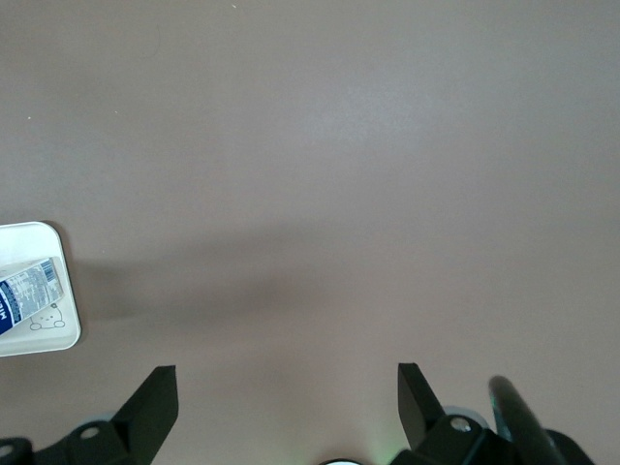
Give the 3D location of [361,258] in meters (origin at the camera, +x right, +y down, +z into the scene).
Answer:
(0.081, 0.039, 0.614)

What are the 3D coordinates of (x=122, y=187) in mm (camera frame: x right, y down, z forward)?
(-302, -74, 593)

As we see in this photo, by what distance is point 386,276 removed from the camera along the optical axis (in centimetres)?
62.0

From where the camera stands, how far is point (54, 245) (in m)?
0.60

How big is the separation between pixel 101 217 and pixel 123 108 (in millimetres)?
176

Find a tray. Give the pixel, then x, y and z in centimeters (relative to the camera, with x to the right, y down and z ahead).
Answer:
[60, 334], at (-42.7, 17.1, 63.0)

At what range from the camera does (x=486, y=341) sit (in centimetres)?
64.0

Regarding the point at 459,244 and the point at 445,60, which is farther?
the point at 459,244

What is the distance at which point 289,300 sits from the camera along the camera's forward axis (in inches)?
24.67

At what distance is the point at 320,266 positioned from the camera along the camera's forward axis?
2.023 ft

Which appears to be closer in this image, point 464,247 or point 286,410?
point 464,247

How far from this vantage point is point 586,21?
21.71 inches

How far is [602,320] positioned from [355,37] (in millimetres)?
621

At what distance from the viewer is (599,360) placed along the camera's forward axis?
64.6cm

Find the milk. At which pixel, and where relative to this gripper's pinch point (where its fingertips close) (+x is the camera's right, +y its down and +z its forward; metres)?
(23, 295), offset (-0.405, 0.030, 0.371)

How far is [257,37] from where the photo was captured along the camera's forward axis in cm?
55.5

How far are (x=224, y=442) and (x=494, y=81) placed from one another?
0.76 meters

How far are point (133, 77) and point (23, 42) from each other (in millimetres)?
166
